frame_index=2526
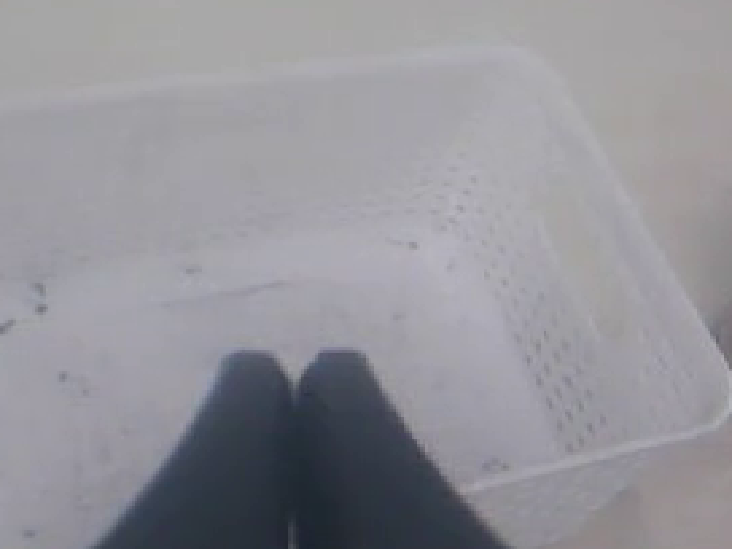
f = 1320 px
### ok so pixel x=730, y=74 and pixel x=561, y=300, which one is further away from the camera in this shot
Pixel x=730, y=74

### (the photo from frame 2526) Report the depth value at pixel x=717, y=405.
39.1 cm

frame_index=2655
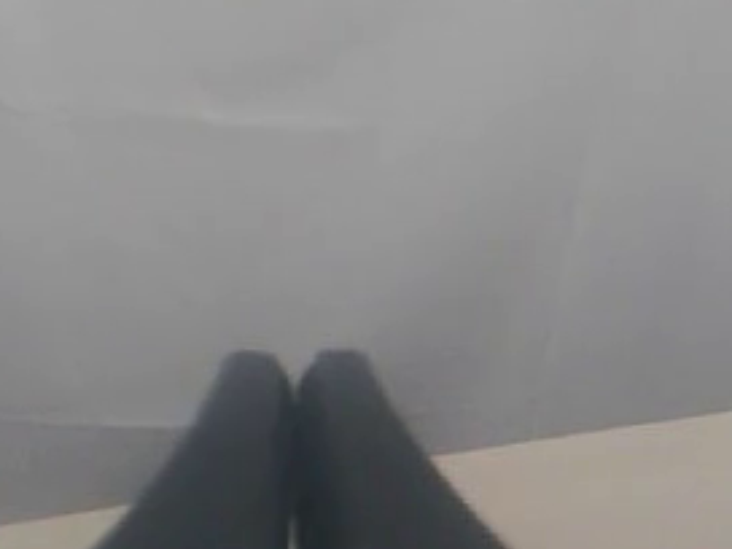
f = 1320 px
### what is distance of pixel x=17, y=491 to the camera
118.6 cm

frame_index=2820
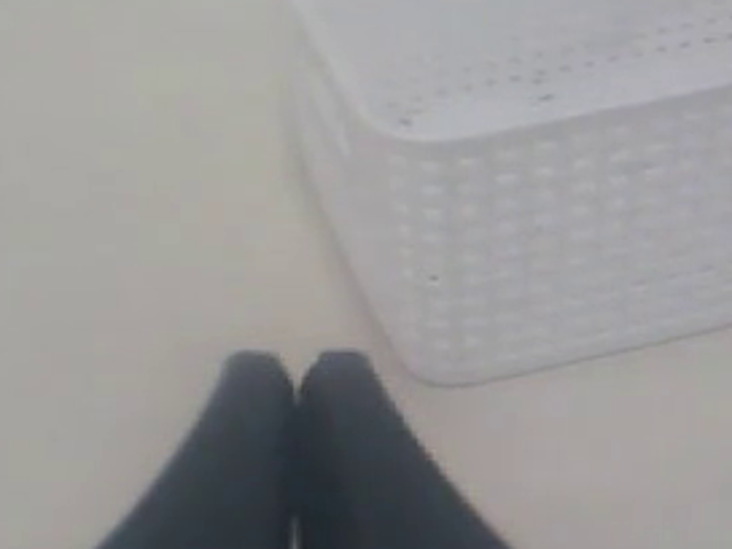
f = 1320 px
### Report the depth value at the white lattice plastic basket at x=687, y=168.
34.2 cm

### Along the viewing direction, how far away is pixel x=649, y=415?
36.9 cm

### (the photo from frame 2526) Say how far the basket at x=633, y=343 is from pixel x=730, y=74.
24.2 cm

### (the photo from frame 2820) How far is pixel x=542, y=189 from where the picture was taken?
33.1 cm

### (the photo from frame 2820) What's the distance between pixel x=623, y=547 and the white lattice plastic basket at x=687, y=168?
9.5 cm

